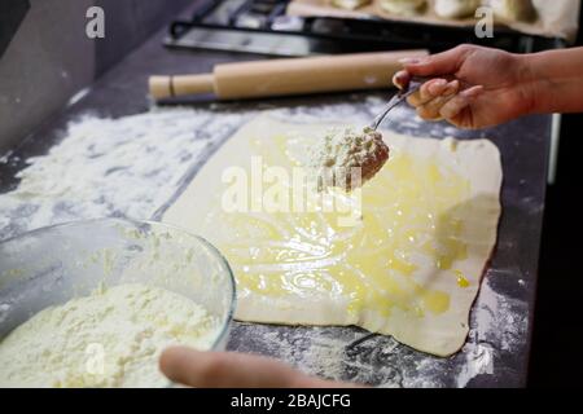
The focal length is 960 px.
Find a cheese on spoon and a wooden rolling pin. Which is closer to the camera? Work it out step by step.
Cheese on spoon: at (349, 158), depth ≈ 89.7 cm
Wooden rolling pin: at (286, 76), depth ≈ 117.6 cm
Depths: 89.7 < 117.6
Closer: cheese on spoon
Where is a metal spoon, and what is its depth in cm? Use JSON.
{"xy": [398, 100], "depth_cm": 96.5}
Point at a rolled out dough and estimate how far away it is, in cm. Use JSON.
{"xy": [358, 242], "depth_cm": 93.4}
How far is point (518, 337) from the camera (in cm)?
83.0
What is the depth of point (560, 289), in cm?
135.9
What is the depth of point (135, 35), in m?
1.331
